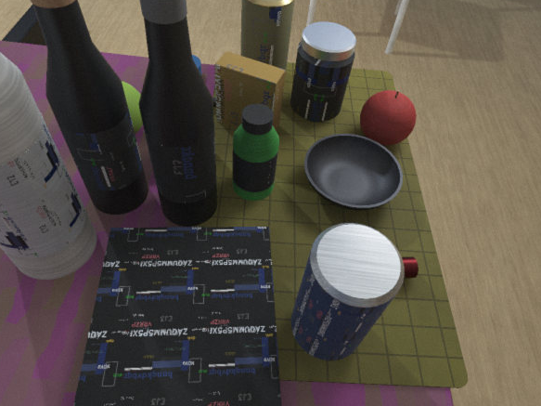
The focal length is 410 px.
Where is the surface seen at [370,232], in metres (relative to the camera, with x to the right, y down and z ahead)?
(0.073, 0.021, 0.295)

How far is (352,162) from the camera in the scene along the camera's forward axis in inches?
19.70

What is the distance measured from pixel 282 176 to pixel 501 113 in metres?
1.541

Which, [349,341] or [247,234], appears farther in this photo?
[247,234]

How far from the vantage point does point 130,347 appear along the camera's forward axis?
34.3 centimetres

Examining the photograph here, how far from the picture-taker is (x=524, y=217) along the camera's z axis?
1339 mm

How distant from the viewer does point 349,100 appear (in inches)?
22.90

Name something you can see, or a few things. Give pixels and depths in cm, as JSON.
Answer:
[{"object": "can", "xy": [266, 22], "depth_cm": 50.6}, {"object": "bottle", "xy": [255, 153], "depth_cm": 40.2}]

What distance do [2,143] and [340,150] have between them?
349mm

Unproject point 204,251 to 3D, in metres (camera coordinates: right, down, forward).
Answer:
(-0.064, 0.047, 0.404)

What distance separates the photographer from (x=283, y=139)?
0.523 meters

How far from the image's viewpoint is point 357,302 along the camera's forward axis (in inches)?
10.38

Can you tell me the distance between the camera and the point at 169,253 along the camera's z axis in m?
0.400

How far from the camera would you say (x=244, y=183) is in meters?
0.439

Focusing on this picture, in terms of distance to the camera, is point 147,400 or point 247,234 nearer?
point 147,400

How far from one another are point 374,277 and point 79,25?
272 millimetres

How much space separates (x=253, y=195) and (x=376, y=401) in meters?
0.232
